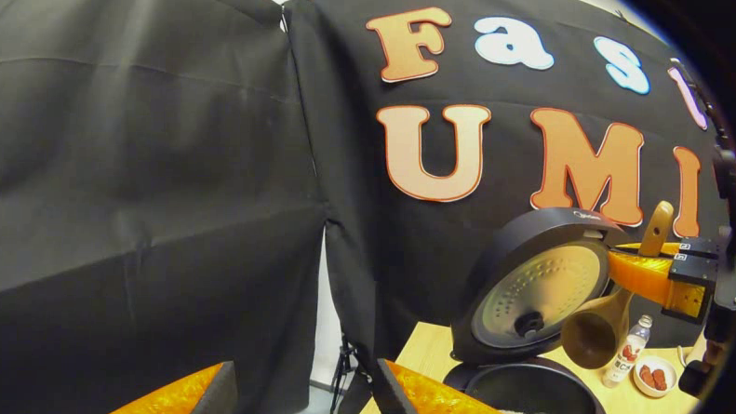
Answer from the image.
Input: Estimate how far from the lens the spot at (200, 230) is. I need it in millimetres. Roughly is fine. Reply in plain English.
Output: Approximately 513 millimeters.
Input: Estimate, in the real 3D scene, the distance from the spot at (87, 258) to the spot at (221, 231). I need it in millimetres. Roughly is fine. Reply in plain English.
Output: They're about 305 millimeters apart.
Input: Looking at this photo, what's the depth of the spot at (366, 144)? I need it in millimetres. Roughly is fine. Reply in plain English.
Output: 981 millimeters, roughly.
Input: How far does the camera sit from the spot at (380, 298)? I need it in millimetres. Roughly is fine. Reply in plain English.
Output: Looks like 1103 millimeters.
